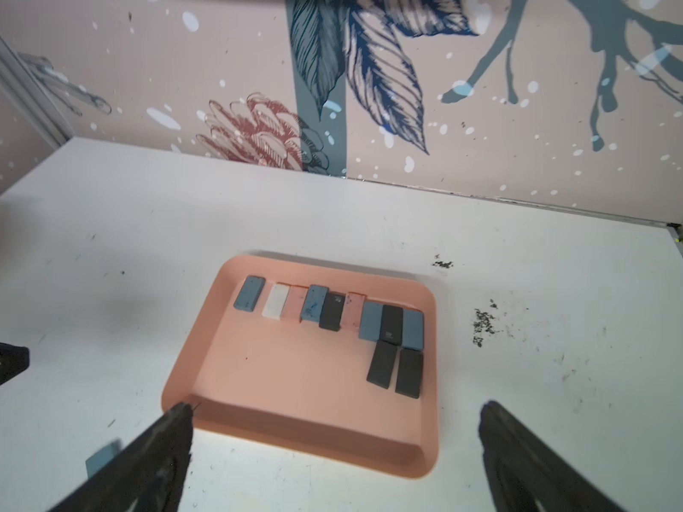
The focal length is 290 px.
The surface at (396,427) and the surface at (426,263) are 0.206 m apart.
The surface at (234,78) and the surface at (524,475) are 0.556 m apart.
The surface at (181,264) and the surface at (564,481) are 0.455 m apart.
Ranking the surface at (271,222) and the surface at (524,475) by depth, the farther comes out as the surface at (271,222).
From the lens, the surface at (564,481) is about 0.065 m away.
